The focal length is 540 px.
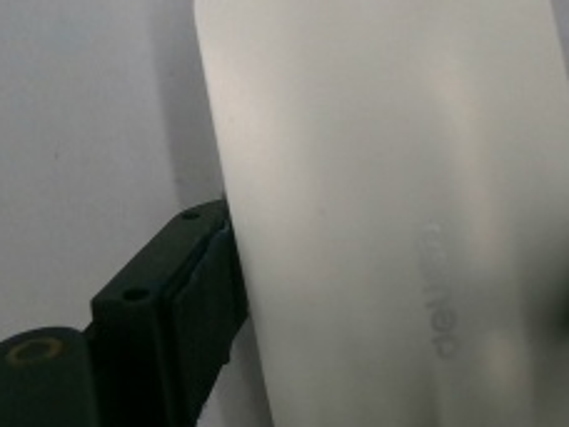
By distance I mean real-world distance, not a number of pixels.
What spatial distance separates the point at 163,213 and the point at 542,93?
7.9 cm

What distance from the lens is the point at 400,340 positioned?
9.9cm

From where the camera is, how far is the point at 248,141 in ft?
0.326

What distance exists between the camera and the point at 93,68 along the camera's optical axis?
0.377 ft

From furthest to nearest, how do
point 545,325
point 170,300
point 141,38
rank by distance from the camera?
1. point 141,38
2. point 545,325
3. point 170,300

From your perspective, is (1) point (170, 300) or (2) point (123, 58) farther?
(2) point (123, 58)

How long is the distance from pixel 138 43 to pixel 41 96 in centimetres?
2.1

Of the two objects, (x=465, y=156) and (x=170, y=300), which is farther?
(x=465, y=156)

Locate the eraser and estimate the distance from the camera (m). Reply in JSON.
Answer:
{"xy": [410, 230], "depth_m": 0.098}

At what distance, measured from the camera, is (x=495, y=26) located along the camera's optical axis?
0.313 ft

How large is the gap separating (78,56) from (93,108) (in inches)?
0.41

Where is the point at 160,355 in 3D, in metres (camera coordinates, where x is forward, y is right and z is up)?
(0.070, -0.015, -0.018)

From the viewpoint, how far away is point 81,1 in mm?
114

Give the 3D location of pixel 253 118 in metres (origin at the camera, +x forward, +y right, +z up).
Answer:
(0.099, -0.005, 0.017)

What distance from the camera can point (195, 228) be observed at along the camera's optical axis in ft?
0.285

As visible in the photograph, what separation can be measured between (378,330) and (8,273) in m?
0.074

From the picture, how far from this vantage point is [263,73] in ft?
0.322

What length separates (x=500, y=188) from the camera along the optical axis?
9.1 centimetres
